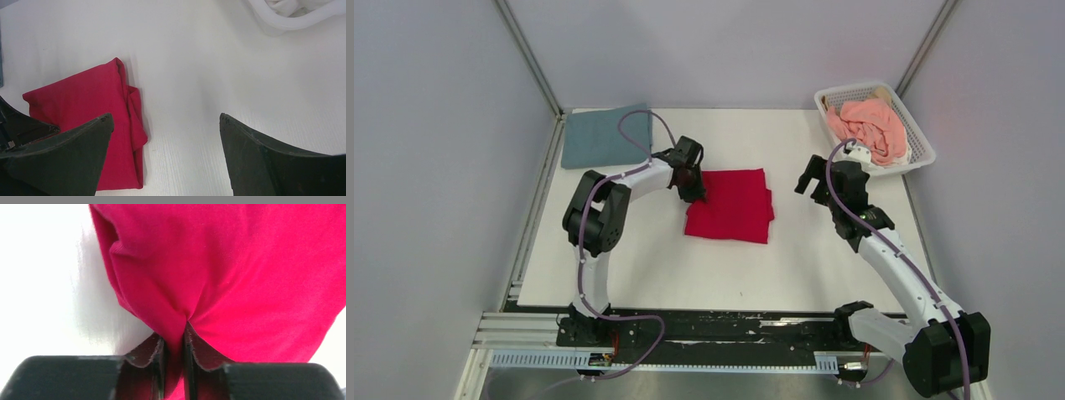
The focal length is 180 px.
Query: The red t-shirt at (81,110) sits on which side of the fingers, left or right? Reply in plain English.
Result: Left!
Query: Quick check: fingertips to the red t-shirt at (81,110), along the approach axis, how far? In cm, please. Reply in plain English.
Result: Approximately 12.8 cm.
